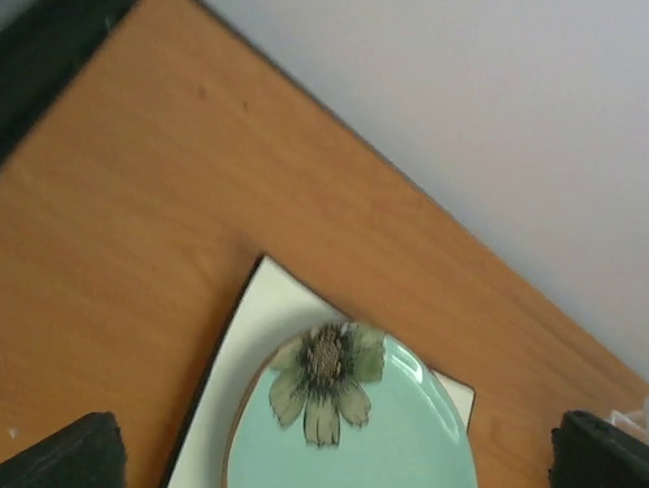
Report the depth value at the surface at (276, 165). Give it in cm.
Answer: About 39.6 centimeters.
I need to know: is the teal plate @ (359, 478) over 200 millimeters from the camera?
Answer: Yes.
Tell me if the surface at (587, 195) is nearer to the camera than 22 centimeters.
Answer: No.
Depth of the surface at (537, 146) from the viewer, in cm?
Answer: About 47.3 centimeters.
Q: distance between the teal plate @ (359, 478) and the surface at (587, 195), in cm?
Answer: About 36.2 centimeters.
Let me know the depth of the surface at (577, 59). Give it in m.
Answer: About 0.402 meters.
